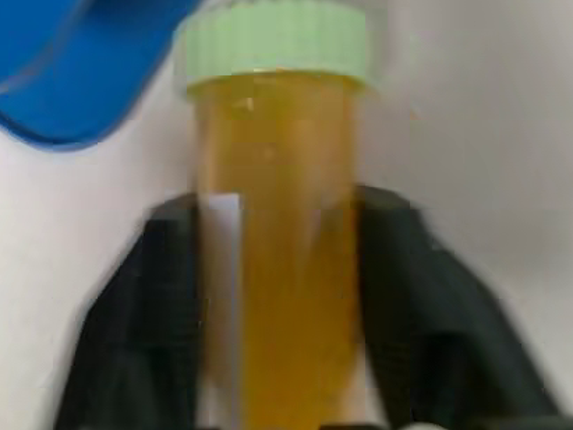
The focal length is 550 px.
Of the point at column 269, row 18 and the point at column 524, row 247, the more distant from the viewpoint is the point at column 524, row 247.
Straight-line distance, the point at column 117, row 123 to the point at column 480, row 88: 7.4 cm.
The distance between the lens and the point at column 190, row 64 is 8.6 cm.
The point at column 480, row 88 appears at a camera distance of 11.4 cm.
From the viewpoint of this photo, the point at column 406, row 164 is 11.2 cm away.
